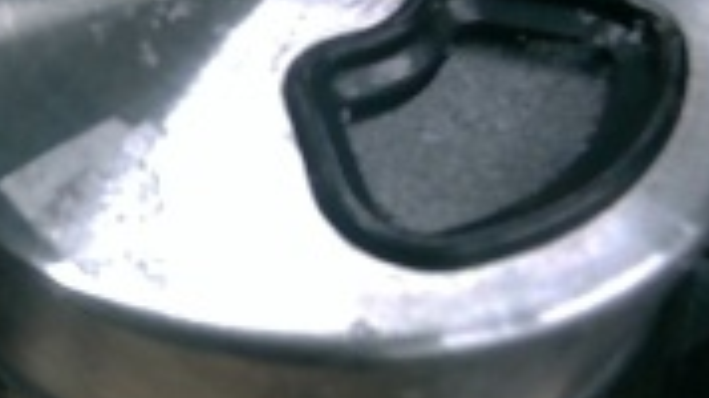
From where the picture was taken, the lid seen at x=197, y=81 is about 6.2 cm away.
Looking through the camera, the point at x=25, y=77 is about 5.9 cm away.
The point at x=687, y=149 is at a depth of 6.7 cm.
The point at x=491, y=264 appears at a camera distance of 5.8 cm.
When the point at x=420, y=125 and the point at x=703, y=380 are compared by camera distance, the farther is the point at x=703, y=380.
